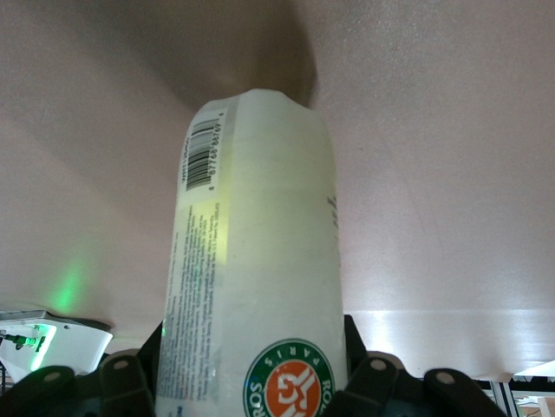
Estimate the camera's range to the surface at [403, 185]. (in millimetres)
approx. 244 mm
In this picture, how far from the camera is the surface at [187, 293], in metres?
approx. 0.114 m
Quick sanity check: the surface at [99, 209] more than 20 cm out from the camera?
yes
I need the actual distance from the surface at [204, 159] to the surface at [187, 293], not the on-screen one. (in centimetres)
approx. 5.0 cm
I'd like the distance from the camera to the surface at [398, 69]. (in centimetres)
approx. 16.6 cm
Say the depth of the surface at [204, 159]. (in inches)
approx. 5.1 in
